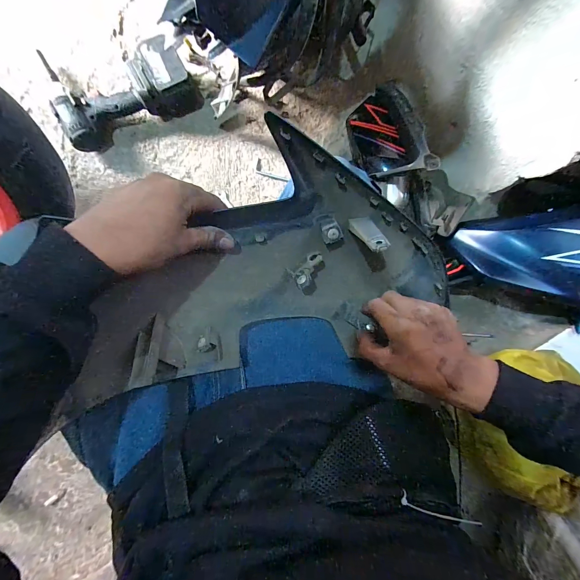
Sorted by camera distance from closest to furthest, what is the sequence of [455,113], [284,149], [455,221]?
[284,149]
[455,113]
[455,221]

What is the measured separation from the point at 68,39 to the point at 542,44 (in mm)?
850

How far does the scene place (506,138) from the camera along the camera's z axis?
480mm

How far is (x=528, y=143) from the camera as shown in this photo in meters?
0.455

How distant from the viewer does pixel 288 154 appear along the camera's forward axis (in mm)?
245

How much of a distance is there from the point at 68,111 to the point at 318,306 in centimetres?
60.3

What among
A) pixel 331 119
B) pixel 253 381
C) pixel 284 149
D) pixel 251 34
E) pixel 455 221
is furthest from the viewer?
pixel 331 119

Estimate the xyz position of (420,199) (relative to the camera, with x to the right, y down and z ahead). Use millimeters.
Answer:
(272, -189, 604)

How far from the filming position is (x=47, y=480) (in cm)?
56.6

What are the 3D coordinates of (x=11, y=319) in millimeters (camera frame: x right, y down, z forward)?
(-219, 23, 228)

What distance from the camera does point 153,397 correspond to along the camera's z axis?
0.326 metres

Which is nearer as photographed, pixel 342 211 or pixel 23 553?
pixel 342 211

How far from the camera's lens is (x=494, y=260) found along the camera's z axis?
574mm

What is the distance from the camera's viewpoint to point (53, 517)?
56.1 cm

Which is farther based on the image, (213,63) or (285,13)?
(213,63)

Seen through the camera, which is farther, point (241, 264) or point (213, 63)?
point (213, 63)

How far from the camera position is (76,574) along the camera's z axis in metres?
0.562

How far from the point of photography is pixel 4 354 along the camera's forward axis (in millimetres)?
229

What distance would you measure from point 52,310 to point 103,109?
496 millimetres

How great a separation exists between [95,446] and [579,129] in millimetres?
710

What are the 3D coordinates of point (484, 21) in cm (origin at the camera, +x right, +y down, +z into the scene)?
(28.6, -39.5, 42.7)

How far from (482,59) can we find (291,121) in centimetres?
35.4

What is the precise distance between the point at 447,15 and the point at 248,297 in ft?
1.819
